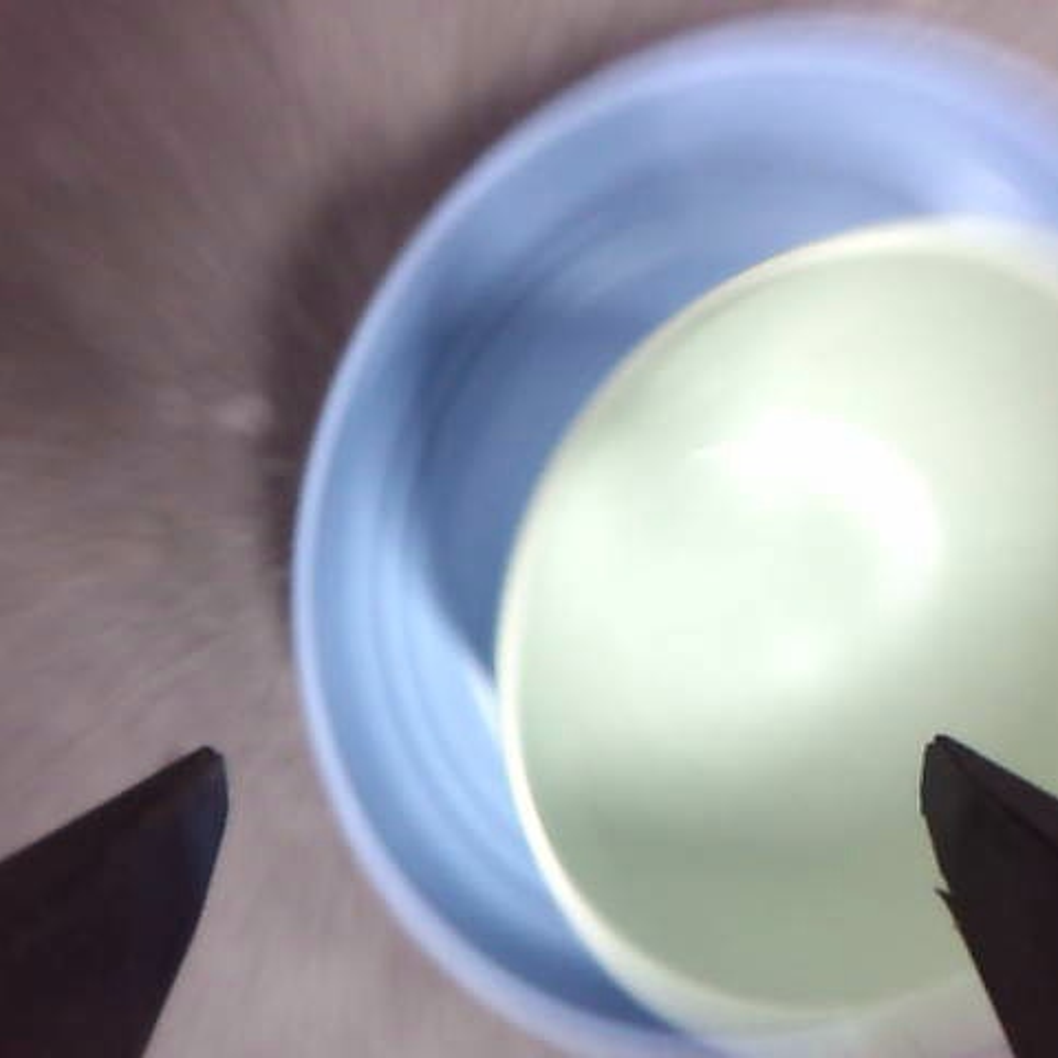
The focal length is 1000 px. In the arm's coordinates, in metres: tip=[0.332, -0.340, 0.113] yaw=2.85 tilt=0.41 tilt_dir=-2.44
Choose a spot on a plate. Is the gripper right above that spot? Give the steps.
Plate: at (389, 574)
Where the gripper would land: (527, 705)
Offset right in the image ≈ -0.021 m
Offset up in the image ≈ 0.020 m
Image right, in the arm's axes = (cos(yaw), sin(yaw)) = (cos(2.85), sin(2.85)) = (-0.958, 0.287)
Image up, in the arm's axes = (-sin(yaw), cos(yaw)) = (-0.287, -0.958)
Move = offset right · image right + offset up · image up = -0.021 · (-0.958, 0.287) + 0.020 · (-0.287, -0.958) = (0.014, -0.025) m
Goal = tip + move = (0.332, -0.340) + (0.014, -0.025) = (0.346, -0.365) m
Distance to move = √(0.014² + (-0.025)²) = 0.029 m
Lined up (within 0.02 m)? 0.029 ≥ 0.02, so no
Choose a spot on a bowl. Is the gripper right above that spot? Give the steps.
Bowl: at (849, 620)
Where the gripper would land: (527, 705)
Offset right in the image ≈ 0.082 m
Offset up in the image ≈ 0.007 m
Image right, in the arm's axes = (cos(yaw), sin(yaw)) = (cos(2.85), sin(2.85)) = (-0.958, 0.287)
Image up, in the arm's axes = (-sin(yaw), cos(yaw)) = (-0.287, -0.958)
Move = offset right · image right + offset up · image up = 0.082 · (-0.958, 0.287) + 0.007 · (-0.287, -0.958) = (-0.081, 0.017) m
Goal = tip + move = (0.332, -0.340) + (-0.081, 0.017) = (0.251, -0.323) m
Distance to move = √((-0.081)² + 0.017²) = 0.083 m
Lined up (within 0.02 m)? 0.083 ≥ 0.02, so no
